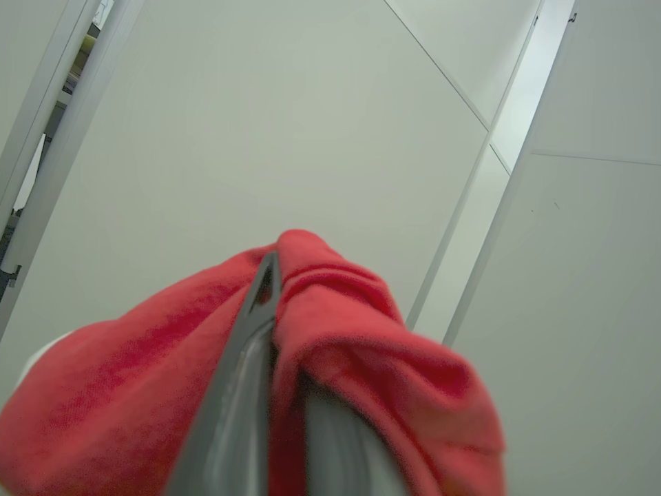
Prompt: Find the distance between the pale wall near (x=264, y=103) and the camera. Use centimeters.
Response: 60.9

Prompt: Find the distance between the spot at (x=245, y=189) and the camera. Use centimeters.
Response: 64.3

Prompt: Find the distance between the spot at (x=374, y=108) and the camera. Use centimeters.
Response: 80.8

